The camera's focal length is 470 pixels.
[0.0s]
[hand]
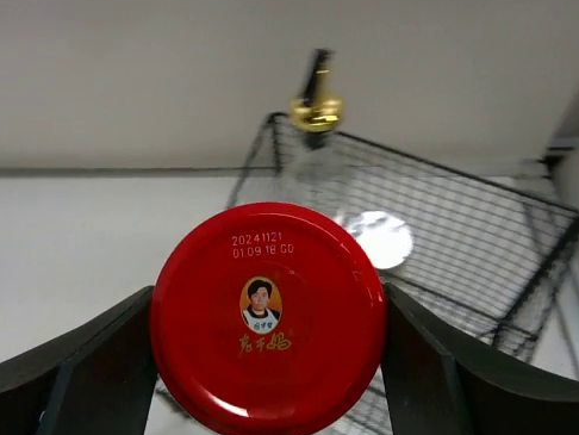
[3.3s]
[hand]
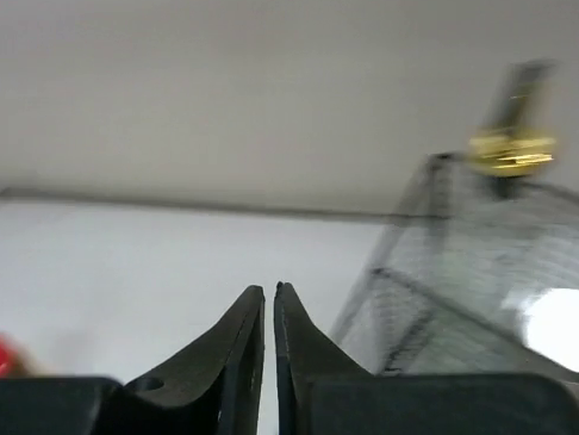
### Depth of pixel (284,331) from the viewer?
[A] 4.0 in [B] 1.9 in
[A] 4.0 in

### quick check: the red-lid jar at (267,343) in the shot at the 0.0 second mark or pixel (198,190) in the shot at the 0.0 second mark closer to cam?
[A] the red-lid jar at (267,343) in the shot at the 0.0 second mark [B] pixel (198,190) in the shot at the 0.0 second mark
[A] the red-lid jar at (267,343) in the shot at the 0.0 second mark

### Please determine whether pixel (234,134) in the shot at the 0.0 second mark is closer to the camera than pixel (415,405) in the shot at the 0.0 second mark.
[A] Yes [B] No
[B] No

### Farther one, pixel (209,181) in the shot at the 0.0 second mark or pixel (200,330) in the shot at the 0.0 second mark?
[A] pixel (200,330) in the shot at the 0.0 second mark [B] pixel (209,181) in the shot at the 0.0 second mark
[B] pixel (209,181) in the shot at the 0.0 second mark

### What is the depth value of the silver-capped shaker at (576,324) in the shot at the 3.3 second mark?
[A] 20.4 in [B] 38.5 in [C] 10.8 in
[C] 10.8 in

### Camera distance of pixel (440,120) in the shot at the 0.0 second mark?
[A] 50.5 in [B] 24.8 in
[B] 24.8 in

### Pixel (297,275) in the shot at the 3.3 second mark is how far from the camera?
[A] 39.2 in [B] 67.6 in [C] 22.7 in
[C] 22.7 in

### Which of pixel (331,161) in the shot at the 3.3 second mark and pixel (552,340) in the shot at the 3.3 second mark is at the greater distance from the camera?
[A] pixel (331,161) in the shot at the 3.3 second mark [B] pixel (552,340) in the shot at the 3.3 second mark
[A] pixel (331,161) in the shot at the 3.3 second mark

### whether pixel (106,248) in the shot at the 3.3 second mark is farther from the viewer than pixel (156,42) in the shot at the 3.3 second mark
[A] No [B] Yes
[B] Yes

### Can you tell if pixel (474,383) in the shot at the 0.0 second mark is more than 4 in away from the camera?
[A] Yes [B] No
[B] No

